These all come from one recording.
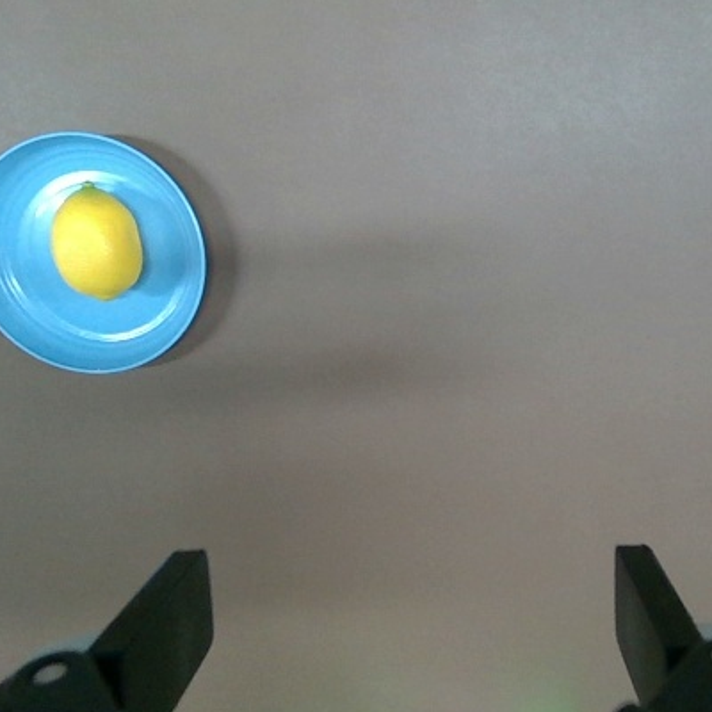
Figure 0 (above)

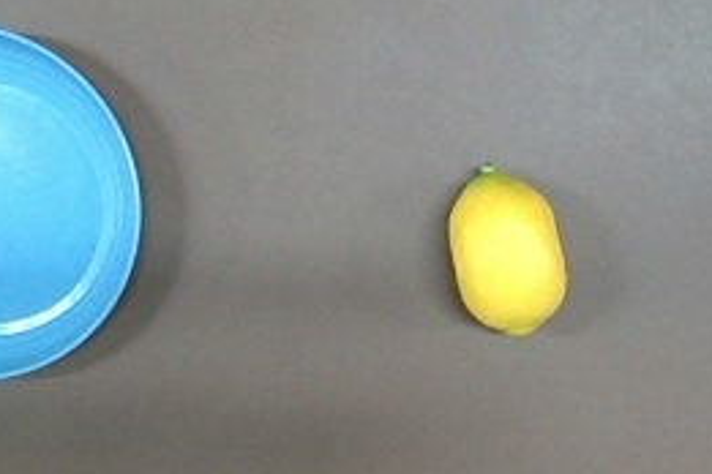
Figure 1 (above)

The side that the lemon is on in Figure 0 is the left.
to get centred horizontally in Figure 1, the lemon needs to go left.
